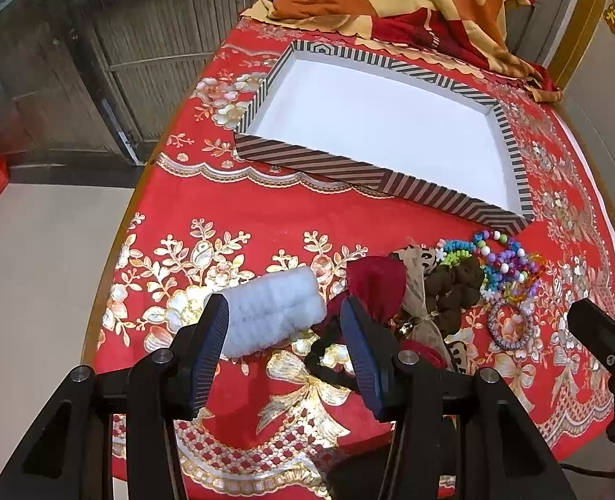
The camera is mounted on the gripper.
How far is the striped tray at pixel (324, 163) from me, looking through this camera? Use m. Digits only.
0.256
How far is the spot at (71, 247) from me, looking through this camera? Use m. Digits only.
1.039
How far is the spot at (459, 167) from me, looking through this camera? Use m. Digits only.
0.298
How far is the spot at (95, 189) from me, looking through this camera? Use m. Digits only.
1.166
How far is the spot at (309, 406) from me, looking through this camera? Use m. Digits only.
0.194
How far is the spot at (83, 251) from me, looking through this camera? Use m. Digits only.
1.039
